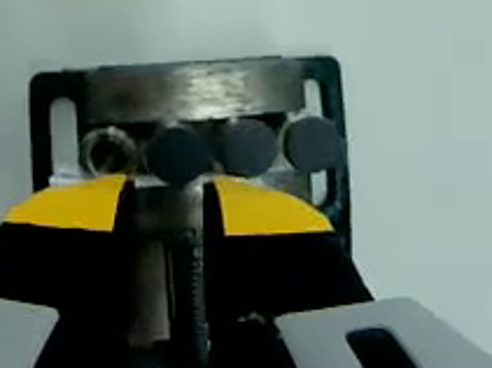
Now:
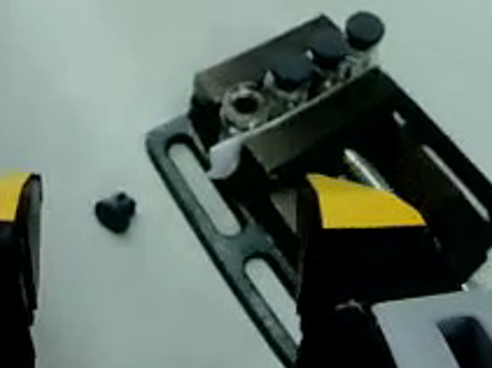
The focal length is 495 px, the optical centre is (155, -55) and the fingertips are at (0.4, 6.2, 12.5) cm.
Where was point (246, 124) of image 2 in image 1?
[95, 175]
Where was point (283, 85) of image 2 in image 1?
[158, 166]
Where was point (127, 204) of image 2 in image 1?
out of view
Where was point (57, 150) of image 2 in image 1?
out of view
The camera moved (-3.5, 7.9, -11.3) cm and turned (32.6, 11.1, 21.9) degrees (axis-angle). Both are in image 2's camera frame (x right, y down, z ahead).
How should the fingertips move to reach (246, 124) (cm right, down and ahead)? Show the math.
Match in image 1: (95, 175)
Lens distortion: significant, but it mostly cancels in the depth
Corrected for the turn = (95, 175) rotated by (-32.6, -11.1, -21.9) degrees = (158, 778)
Disparity in y = 778 − 124 = 654 px
Pixels from centre = 778 − (-55) = 833 px
Depth = (focal length × move down − pixels from centre × move ahead) ÷ disparity = (495 × 7.9 − 833 × (-11.3)) ÷ 654 = (3910.5 − (-9412.9)) ÷ 654 = 13323.4 ÷ 654 = 20.4 cm
Right of the camera ≈ 3.9 cm
Down from the camera ≈ 7.8 cm
From the fingertips = (right, down, depth) − fingertips = (3.9, 7.8, 20.4) − (0.4, 6.2, 12.5) = (3.5, 1.6, 7.9) cm
Would the fingertips close on that exact spot? no
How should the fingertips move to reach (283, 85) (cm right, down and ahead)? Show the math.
Match in image 1: (158, 166)
Lens distortion: significant, but it mostly cancels in the depth
Corrected for the turn = (158, 166) rotated by (-32.6, -11.1, -21.9) degrees = (246, 675)
Disparity in y = 675 − 85 = 590 px
Pixels from centre = 675 − (-55) = 730 px
Depth = (focal length × move down − pixels from centre × move ahead) ÷ disparity = (495 × 7.9 − 730 × (-11.3)) ÷ 590 = (3910.5 − (-8249)) ÷ 590 = 12159.5 ÷ 590 = 20.6 cm
Right of the camera ≈ 5.6 cm
Down from the camera ≈ 6.2 cm
From the fingertips = (right, down, depth) − fingertips = (5.6, 6.2, 20.6) − (0.4, 6.2, 12.5) = (5.2, 0.0, 8.1) cm
Would the fingertips close on that exact spot? no
